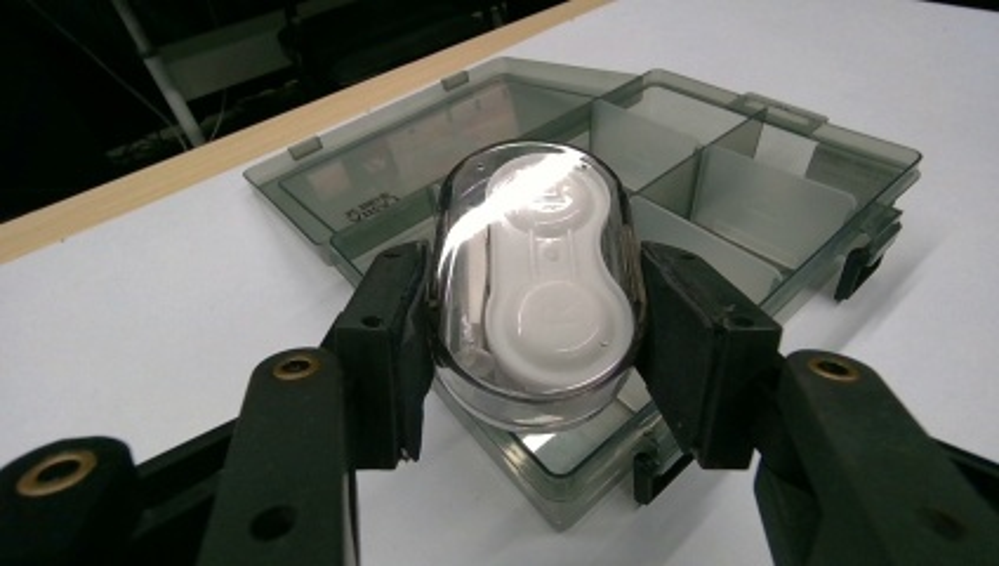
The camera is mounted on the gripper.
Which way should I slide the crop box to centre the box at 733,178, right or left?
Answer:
right
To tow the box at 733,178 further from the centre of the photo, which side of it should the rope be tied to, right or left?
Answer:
right
